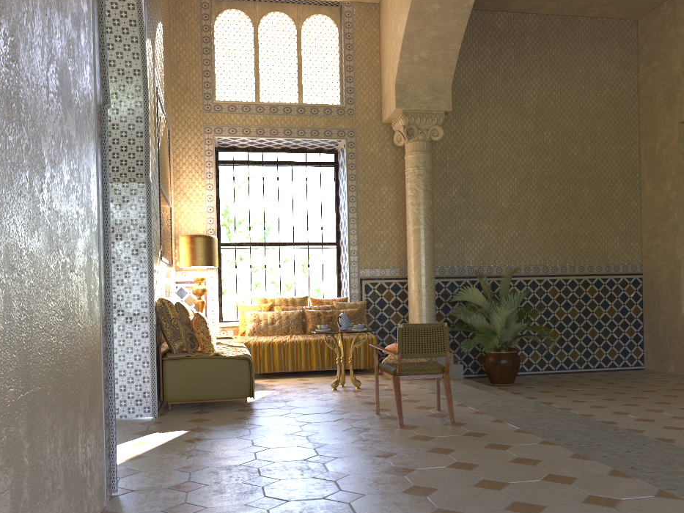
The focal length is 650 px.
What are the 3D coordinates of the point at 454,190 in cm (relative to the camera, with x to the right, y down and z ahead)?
(254, -147, 1476)

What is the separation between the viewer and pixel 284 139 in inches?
560

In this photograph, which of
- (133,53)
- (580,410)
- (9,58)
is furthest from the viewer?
(580,410)

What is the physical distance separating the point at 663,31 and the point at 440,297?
25.6 feet

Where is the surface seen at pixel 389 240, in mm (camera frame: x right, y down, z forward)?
(1054, -342, 14402)

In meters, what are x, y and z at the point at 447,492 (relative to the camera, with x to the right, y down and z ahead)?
(0.82, 1.83, 4.93)

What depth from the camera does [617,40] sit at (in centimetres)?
1575

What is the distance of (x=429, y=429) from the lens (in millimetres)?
7287

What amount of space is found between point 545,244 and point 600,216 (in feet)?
5.05

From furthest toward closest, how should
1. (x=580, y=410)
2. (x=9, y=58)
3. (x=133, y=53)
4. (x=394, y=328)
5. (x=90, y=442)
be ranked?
(x=394, y=328)
(x=580, y=410)
(x=133, y=53)
(x=90, y=442)
(x=9, y=58)

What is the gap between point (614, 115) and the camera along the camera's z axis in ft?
51.3

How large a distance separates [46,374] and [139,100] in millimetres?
6092

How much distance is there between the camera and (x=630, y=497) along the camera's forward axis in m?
4.70

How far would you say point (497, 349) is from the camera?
1334cm

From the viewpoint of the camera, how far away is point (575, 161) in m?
15.4

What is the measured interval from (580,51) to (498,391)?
28.9 ft

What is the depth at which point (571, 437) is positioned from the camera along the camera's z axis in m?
6.72

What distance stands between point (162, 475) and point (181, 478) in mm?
230

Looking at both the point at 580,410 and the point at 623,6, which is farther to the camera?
the point at 623,6

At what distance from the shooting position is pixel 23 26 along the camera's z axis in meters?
3.18

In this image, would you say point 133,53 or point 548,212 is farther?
point 548,212

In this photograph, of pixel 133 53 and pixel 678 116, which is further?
pixel 678 116

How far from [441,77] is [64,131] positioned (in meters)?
10.7
